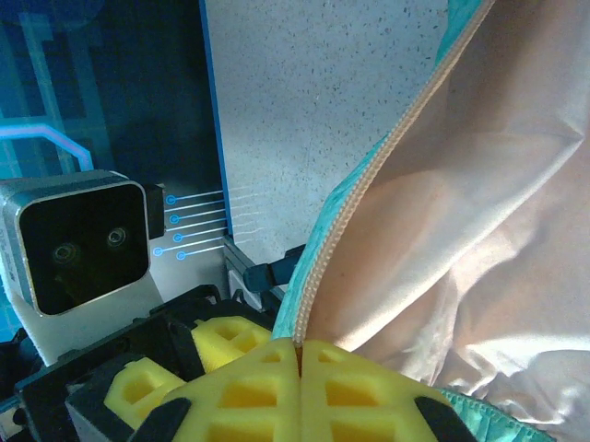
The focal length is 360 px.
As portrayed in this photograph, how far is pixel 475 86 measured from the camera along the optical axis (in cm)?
15.0

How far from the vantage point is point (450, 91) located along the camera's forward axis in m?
0.155

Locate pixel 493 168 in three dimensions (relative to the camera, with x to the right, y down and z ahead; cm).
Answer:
(8.0, -2.3, 14.6)

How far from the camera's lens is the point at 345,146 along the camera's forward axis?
0.927 feet

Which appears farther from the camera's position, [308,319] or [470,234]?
[470,234]

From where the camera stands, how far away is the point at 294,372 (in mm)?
72

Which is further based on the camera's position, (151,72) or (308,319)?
(151,72)

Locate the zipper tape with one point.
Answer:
(359,184)

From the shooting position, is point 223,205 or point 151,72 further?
point 223,205

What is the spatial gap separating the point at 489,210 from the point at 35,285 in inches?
6.63

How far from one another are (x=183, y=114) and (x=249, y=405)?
24.71 inches

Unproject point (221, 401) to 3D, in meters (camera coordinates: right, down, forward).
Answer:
(-0.014, 0.032, 0.065)

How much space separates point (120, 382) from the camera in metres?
0.113

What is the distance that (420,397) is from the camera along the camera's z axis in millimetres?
62

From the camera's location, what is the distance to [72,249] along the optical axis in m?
0.124

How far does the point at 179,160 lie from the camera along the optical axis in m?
0.642

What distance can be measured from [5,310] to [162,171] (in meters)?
0.309

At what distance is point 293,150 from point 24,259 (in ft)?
0.912
